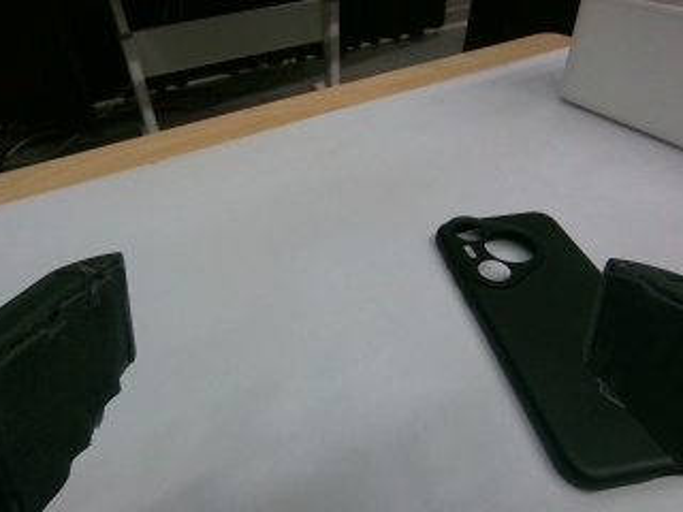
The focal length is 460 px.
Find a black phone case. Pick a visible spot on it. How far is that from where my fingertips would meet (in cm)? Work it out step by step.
Where the fingertips would meet: at (358, 283), depth ≈ 11.2 cm
Black phone case: at (530, 308), depth ≈ 23.3 cm
Forward = object depth - fingertip depth = 23.3 - 11.2 = 12.1 cm
Right of the fingertips ≈ 9.9 cm
Down from the fingertips ≈ 2.0 cm
Straight-line distance = sqrt(forward^2 + right^2 + down^2) = sqrt(12.1^2 + 9.9^2 + 2.0^2) = 15.8 cm
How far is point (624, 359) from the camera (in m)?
0.081
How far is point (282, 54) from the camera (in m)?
2.183
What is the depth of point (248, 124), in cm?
46.6
